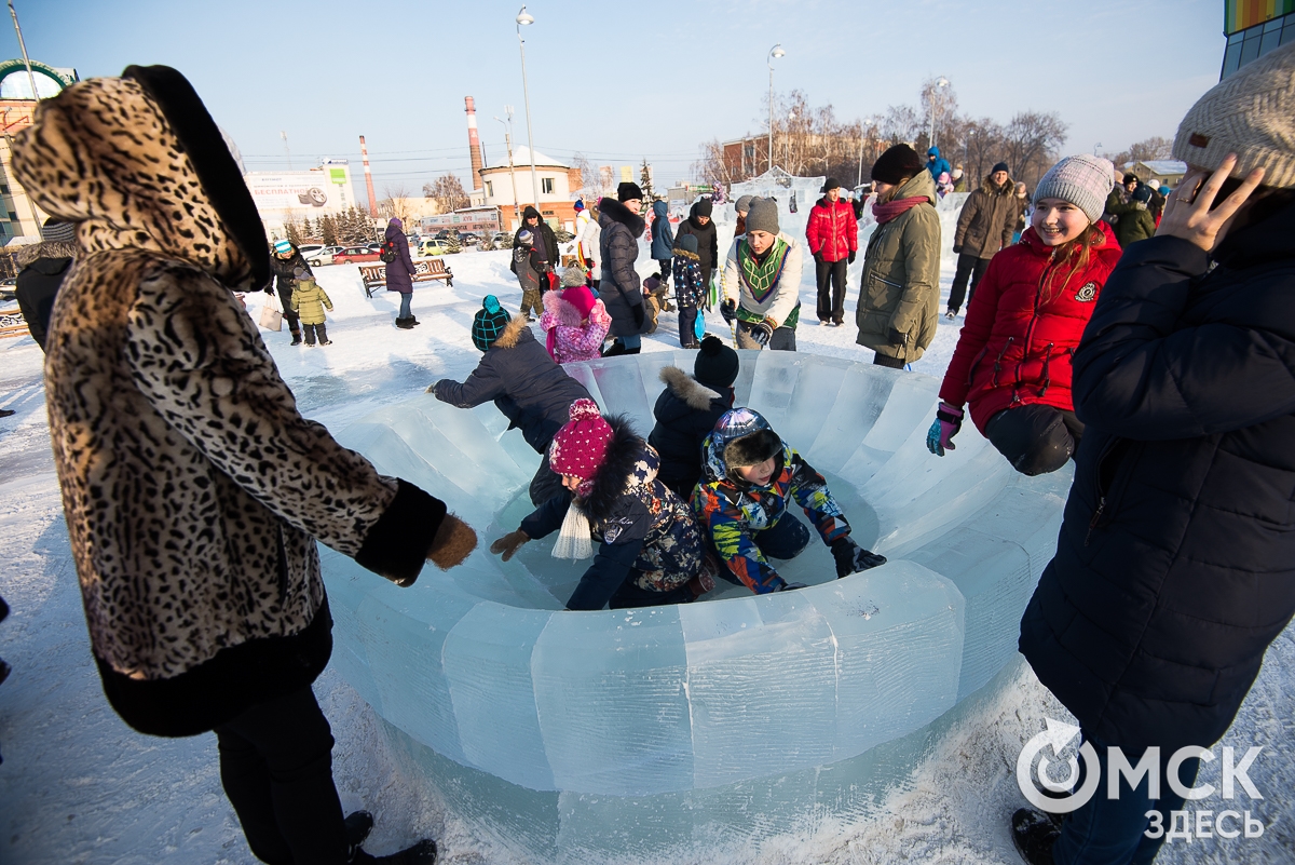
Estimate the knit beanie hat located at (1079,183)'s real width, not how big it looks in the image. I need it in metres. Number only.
0.22
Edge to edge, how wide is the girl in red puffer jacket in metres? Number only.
0.35
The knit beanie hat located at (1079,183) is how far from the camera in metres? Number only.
2.21
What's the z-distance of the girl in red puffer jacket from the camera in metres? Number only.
2.35
